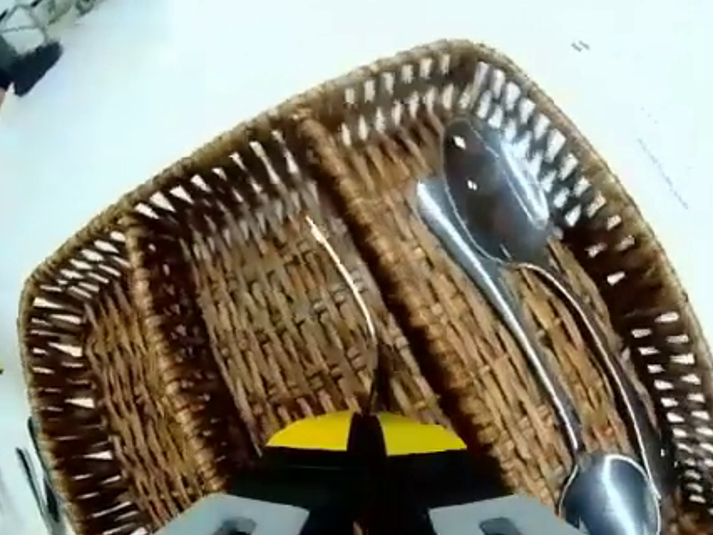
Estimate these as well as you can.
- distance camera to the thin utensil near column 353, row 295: 14.0 cm
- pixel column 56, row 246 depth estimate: 17.5 cm
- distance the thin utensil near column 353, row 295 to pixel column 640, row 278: 11.7 cm
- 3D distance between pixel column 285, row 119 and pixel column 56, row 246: 18.7 cm
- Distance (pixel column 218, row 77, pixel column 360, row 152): 12.6 cm
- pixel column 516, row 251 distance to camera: 13.4 cm
